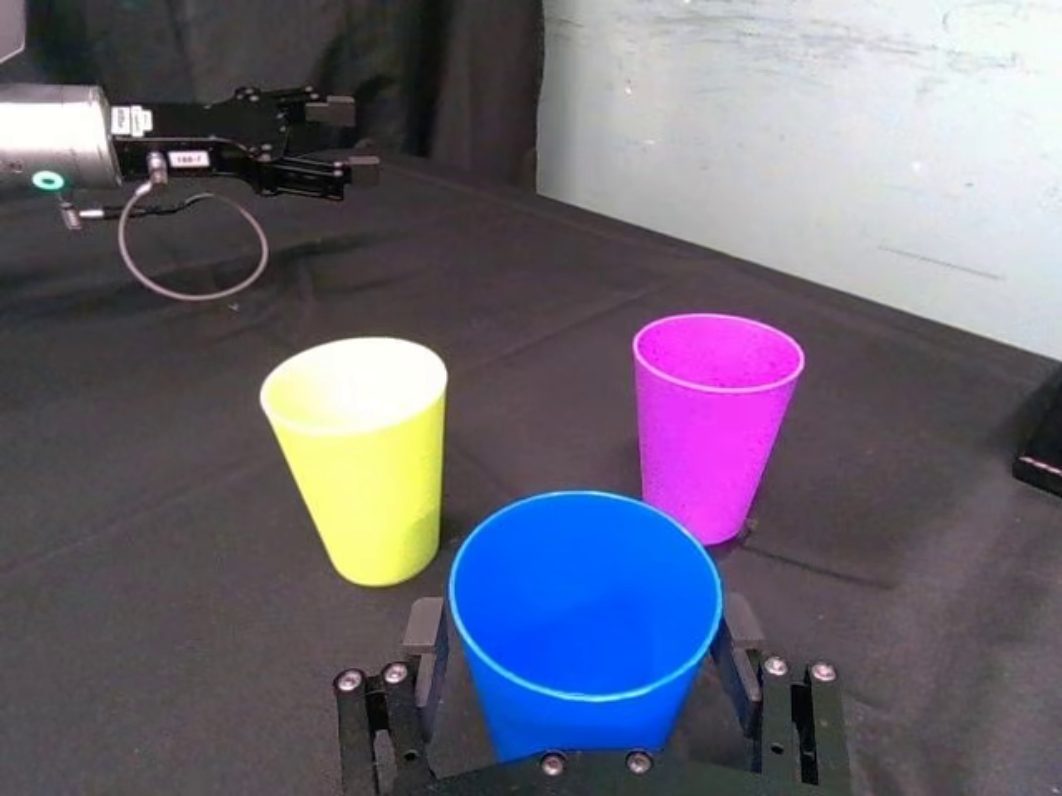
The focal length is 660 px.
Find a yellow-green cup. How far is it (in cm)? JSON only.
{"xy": [355, 407], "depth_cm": 26.0}
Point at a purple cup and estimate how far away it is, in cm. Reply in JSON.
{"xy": [684, 355], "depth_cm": 28.2}
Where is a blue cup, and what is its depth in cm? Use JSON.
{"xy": [588, 601], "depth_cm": 19.4}
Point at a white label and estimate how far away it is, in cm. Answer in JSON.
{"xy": [193, 158], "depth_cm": 38.7}
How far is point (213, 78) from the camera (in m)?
0.761
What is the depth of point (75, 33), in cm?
69.3
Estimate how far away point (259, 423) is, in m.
0.350
